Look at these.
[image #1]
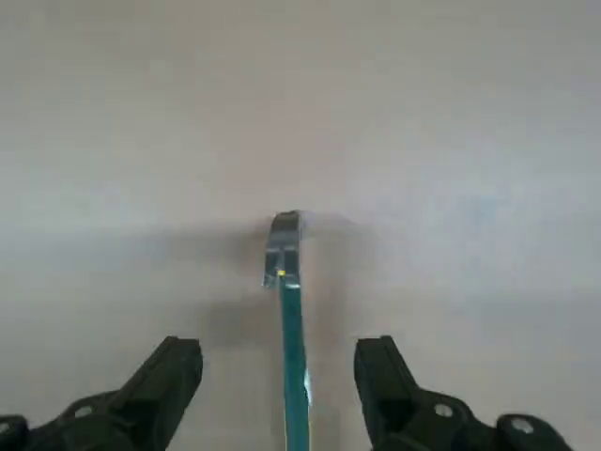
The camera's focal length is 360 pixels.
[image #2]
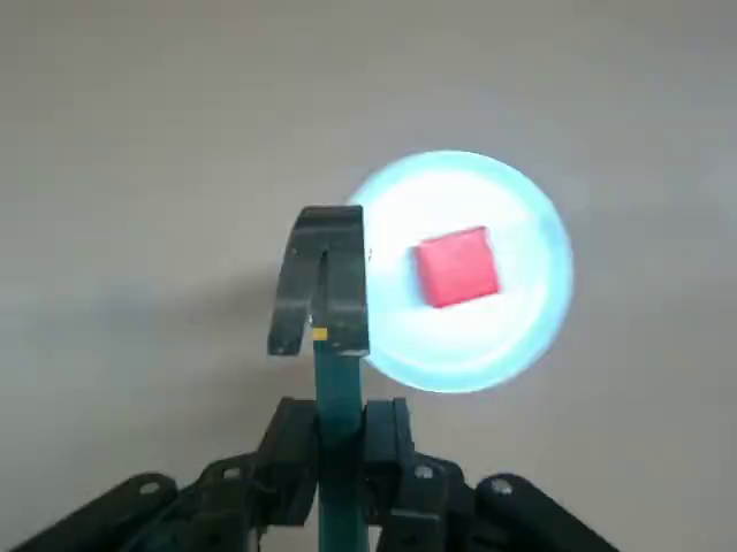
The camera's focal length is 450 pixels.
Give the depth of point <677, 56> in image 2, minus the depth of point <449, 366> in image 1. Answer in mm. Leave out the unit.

53

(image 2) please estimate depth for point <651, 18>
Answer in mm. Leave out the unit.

368

